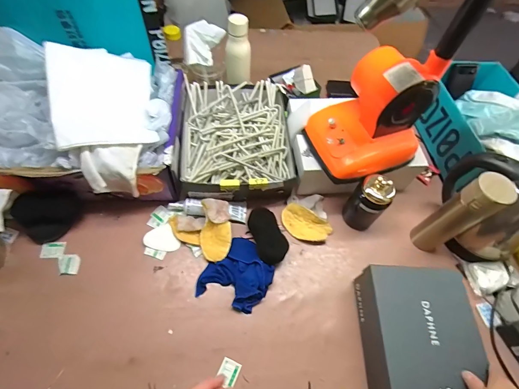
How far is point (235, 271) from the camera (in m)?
0.609
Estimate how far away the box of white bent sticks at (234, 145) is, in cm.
76.6
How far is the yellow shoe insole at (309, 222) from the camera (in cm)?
70.2
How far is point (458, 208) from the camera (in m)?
0.584
